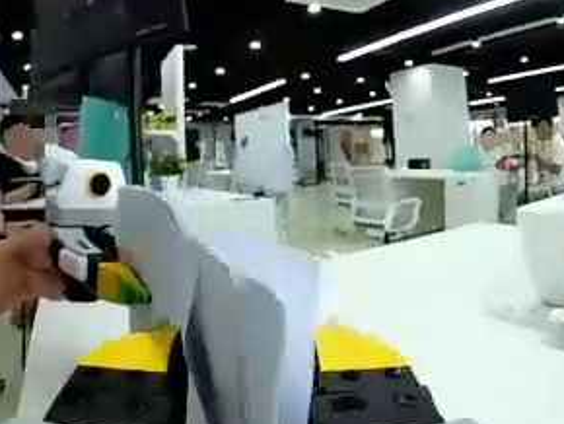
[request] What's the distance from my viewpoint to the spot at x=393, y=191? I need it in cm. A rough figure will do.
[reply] 372 cm.
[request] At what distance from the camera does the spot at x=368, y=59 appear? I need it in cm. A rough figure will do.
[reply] 525 cm, roughly.
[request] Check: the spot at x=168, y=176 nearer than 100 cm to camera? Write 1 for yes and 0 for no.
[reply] 0
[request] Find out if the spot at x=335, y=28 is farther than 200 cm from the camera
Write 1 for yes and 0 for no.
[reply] 1
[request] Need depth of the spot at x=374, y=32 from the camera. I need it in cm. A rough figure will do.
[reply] Roughly 487 cm.
